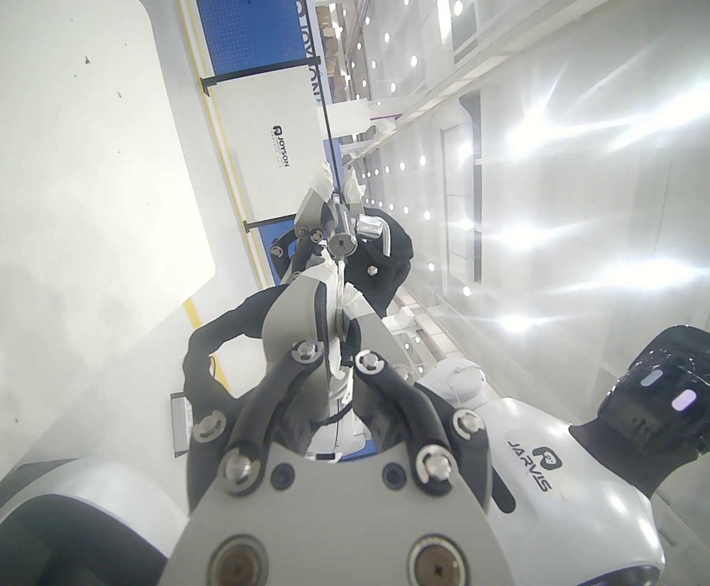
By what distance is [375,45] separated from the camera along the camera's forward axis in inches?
218.91

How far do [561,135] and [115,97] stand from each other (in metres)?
4.39

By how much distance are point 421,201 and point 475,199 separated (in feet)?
5.27

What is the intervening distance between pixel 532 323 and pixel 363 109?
15.891ft

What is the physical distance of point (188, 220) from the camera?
588 mm

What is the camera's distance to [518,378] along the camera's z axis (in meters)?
4.55

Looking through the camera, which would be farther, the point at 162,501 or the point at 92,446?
the point at 92,446

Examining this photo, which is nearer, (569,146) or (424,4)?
(569,146)

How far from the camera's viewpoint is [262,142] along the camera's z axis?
2581mm

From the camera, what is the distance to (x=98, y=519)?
474 mm

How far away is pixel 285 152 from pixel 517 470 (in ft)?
9.63

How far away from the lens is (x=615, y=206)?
8.992 feet

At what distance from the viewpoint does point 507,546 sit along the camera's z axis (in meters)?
0.29

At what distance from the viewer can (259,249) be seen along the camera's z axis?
3.11 meters

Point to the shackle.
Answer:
[370, 227]

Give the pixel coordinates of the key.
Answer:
(339, 274)

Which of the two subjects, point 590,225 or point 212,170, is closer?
point 212,170

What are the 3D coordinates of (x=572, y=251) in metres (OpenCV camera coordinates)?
(2.958, -0.532, 3.310)

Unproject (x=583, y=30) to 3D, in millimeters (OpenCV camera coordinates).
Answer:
(2619, -2875, 2491)
